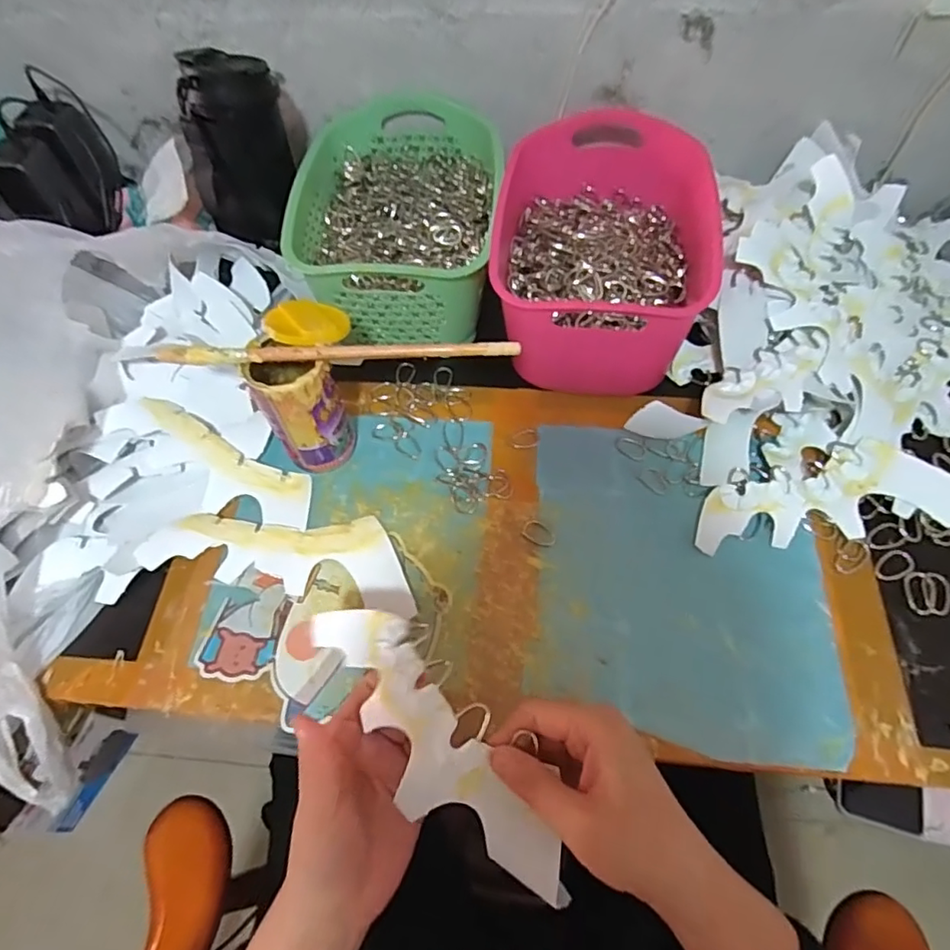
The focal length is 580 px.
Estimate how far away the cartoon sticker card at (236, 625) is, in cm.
46.7
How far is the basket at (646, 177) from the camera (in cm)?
58.4
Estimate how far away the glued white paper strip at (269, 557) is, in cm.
49.0
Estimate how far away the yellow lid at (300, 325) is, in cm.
46.6
